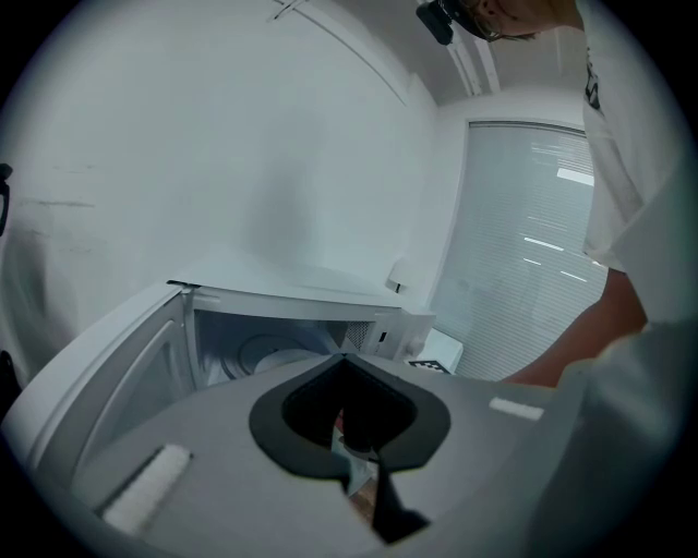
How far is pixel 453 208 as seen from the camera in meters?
0.92

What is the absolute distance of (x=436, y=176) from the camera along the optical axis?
976mm

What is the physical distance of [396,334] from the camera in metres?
0.30

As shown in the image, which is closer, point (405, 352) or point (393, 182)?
point (405, 352)

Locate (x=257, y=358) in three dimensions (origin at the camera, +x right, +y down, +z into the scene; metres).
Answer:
(-0.207, 0.186, 0.332)

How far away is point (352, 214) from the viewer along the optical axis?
73.8cm

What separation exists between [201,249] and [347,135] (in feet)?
2.34

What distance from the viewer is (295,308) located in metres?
0.21

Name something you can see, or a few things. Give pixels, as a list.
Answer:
- round white disc [279,359]

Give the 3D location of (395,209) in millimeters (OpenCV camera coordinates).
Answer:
(286, -408, 917)

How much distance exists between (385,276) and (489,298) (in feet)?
2.12

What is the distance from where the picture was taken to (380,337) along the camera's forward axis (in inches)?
12.27

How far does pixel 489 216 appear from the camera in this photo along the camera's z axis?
77.3cm

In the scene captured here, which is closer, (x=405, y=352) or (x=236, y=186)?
(x=405, y=352)

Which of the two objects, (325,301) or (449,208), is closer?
(325,301)

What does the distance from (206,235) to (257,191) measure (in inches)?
8.48

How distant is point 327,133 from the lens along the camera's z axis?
0.53 m

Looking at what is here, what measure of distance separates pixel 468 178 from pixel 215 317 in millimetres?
1452
